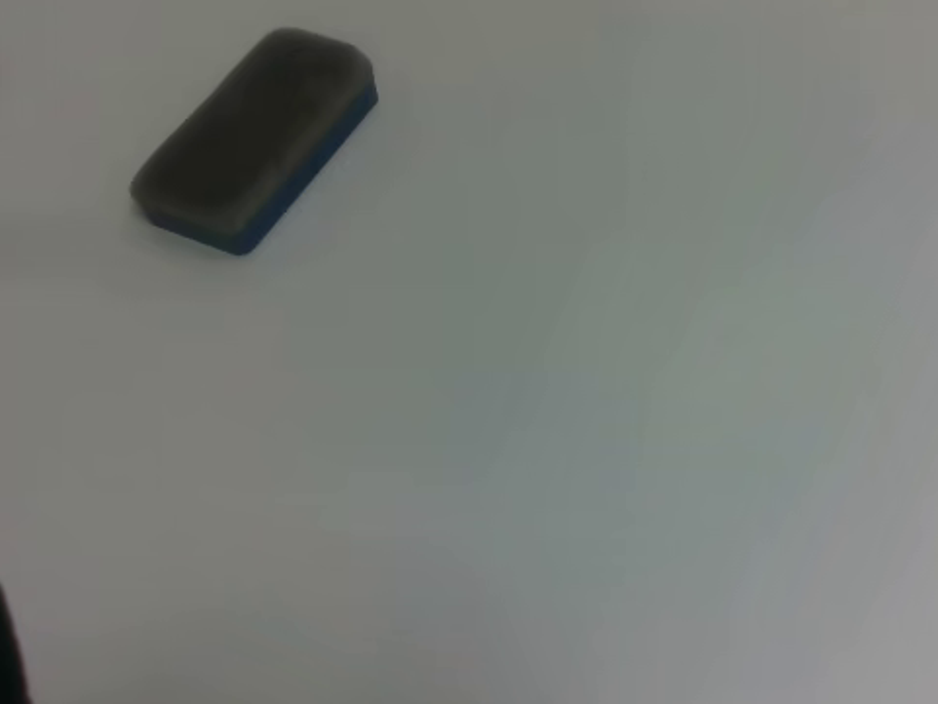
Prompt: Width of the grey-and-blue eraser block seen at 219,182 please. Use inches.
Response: That'd be about 2.3in.

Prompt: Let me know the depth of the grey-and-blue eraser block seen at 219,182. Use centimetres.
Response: The grey-and-blue eraser block seen at 219,182 sits about 48.3cm away.

